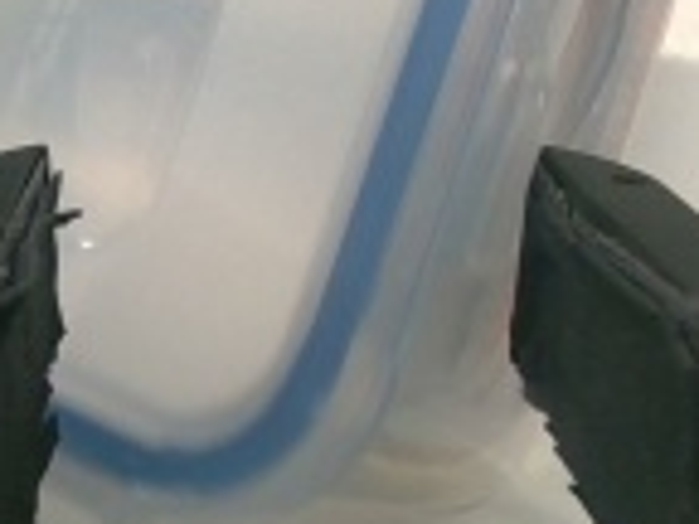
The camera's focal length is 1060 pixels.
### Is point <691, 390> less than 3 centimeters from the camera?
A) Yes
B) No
B

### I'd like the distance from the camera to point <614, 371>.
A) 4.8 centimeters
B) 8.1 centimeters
B

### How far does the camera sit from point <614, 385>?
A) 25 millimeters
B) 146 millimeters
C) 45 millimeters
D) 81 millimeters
D

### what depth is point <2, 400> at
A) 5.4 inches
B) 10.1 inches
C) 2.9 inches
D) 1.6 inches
C

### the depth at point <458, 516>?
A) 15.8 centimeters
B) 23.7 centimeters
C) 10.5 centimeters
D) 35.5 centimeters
D

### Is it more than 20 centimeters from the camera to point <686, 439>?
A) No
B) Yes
A

